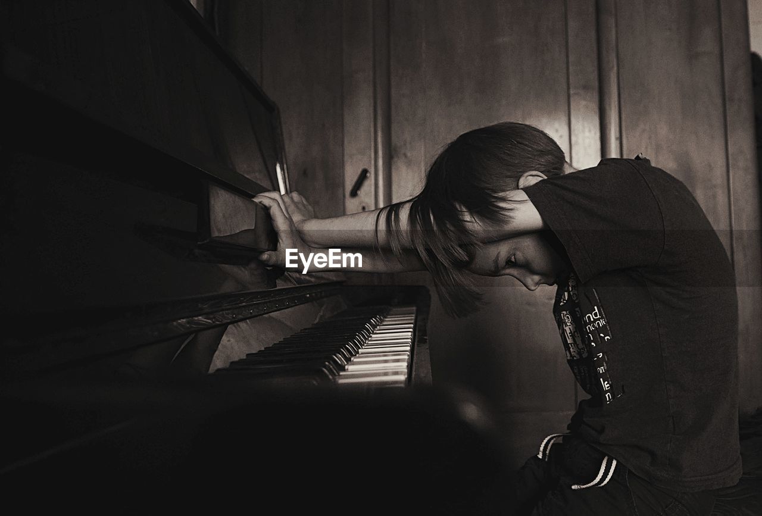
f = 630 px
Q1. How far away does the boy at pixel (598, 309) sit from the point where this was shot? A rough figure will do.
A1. Approx. 83 centimeters.

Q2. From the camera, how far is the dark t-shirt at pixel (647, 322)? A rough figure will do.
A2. Approx. 81 centimeters.

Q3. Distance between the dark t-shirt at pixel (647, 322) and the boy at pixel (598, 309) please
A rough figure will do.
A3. Approx. 6 centimeters.

